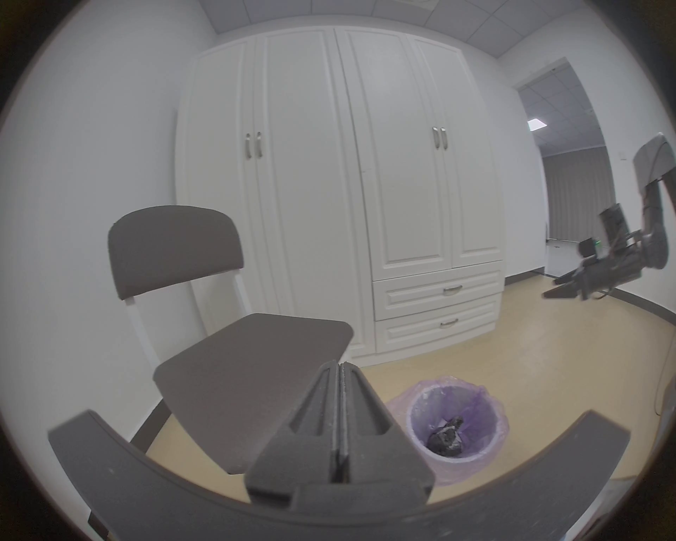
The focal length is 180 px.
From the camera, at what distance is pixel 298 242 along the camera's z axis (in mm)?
692

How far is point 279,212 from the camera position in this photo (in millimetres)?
663

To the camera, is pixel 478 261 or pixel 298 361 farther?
pixel 478 261

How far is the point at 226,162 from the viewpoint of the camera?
599 mm

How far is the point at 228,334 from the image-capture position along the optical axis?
0.430 meters

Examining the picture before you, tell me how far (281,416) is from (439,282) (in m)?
0.802

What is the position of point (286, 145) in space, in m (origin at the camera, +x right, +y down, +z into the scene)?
(-0.201, -0.490, 0.609)

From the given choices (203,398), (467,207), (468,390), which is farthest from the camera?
(467,207)

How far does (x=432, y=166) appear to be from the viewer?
67.0 cm

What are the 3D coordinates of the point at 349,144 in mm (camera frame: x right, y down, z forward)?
(48, -497, 629)

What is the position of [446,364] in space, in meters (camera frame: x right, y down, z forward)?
(0.533, 0.455, 0.751)

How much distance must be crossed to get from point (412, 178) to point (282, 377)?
2.623ft

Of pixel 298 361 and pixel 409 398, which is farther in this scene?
pixel 409 398

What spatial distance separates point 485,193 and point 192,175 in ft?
4.461

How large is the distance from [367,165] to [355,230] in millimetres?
266

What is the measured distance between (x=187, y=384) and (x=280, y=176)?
0.696 m

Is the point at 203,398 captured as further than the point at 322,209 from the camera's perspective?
No

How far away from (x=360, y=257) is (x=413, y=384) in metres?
0.600

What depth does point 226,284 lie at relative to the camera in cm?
70.0

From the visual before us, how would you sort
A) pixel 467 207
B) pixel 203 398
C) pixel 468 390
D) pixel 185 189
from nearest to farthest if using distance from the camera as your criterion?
pixel 203 398 → pixel 468 390 → pixel 185 189 → pixel 467 207

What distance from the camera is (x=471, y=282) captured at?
78.8cm

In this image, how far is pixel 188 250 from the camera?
1.311 feet

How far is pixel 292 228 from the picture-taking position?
0.680 metres
